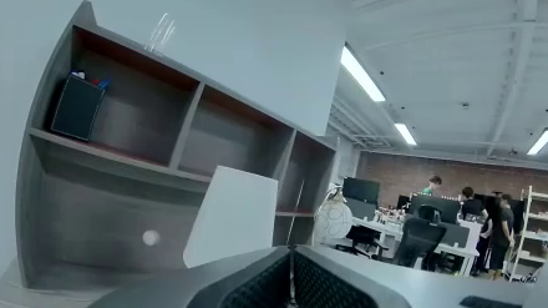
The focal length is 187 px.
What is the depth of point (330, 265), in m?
0.083
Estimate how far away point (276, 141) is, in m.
0.603
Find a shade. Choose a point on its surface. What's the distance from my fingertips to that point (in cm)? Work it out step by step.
Where the fingertips would meet: pixel (305, 244), depth ~ 11.0 cm
Shade: pixel (232, 215), depth ~ 25.8 cm
Forward = object depth - fingertip depth = 25.8 - 11.0 = 14.8 cm
Right of the fingertips ~ -9.5 cm
Down from the fingertips ~ 2.8 cm
Straight-line distance = sqrt(forward**2 + right**2 + down**2) = sqrt(14.8**2 + (-9.5)**2 + 2.8**2) = 17.8 cm
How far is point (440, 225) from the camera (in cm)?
150.0
